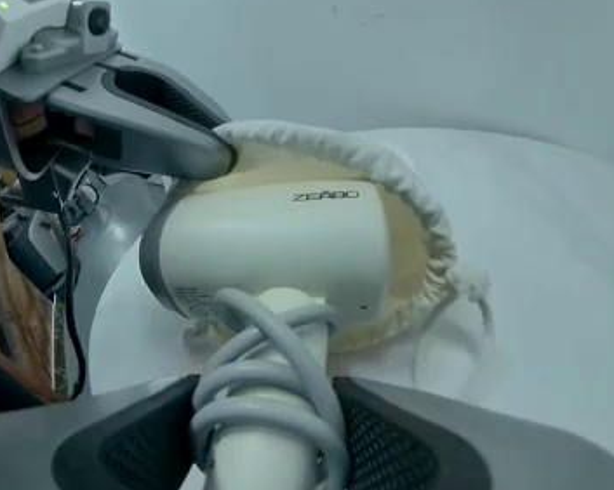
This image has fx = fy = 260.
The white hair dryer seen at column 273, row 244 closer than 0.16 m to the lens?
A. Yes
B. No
A

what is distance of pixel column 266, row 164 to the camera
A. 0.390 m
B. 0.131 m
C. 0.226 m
B

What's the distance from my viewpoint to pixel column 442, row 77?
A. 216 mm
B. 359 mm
B

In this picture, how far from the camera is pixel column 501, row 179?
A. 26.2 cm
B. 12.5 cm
A

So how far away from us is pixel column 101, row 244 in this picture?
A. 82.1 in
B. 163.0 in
A

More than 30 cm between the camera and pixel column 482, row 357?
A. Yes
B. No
B

